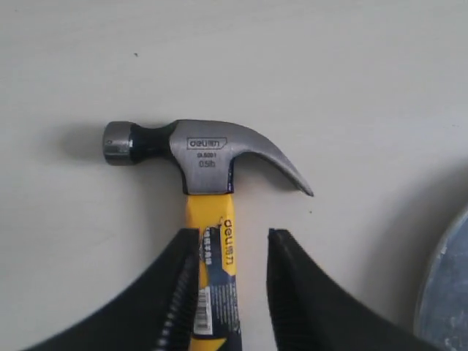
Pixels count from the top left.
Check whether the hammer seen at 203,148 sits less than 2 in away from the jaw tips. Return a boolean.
False
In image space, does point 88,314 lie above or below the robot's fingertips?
Below
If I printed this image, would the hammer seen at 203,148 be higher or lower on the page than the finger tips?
Higher
